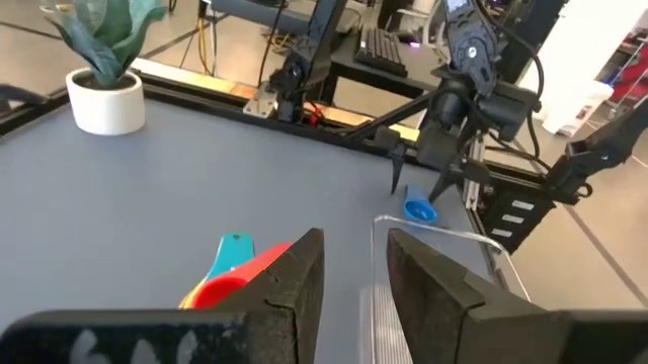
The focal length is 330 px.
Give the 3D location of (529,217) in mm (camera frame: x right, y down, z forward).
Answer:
(442, 70, 711)

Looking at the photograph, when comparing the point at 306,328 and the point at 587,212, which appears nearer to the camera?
the point at 306,328

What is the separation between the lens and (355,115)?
2.396 ft

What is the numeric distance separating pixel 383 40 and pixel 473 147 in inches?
25.76

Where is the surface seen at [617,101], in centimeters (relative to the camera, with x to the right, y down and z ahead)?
(374.7, -109.0, 418.5)

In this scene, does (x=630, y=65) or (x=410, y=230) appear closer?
(x=410, y=230)

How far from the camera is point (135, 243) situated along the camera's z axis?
365mm

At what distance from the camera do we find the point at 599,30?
122.92 inches

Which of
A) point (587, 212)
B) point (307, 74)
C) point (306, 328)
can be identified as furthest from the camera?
point (587, 212)

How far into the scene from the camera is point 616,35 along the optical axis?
10.113 feet

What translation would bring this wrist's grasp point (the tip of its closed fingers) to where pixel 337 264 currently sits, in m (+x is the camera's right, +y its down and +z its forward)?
(0.003, 0.079, 0.298)

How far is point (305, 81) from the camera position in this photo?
23.61 inches

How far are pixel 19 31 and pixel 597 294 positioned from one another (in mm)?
4692

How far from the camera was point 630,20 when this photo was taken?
2990 millimetres

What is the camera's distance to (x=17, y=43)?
8.432 ft

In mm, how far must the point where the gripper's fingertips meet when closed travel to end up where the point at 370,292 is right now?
296

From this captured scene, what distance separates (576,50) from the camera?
3.281m

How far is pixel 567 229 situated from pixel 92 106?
2.863 meters

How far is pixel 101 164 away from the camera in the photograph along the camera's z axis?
0.453 m

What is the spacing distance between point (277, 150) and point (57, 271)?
0.355 meters

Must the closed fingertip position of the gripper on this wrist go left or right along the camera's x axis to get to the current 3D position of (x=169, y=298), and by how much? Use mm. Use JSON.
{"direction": "left", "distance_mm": 166}

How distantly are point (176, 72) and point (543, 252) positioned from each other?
7.550 feet

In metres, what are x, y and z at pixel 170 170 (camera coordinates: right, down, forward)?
(-0.228, -0.023, 0.477)

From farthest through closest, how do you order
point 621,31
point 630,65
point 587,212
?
point 630,65, point 621,31, point 587,212

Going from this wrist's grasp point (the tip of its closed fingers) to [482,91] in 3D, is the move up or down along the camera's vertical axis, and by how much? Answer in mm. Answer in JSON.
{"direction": "up", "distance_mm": 149}

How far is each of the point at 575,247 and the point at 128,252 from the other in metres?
2.700

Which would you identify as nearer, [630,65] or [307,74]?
[307,74]
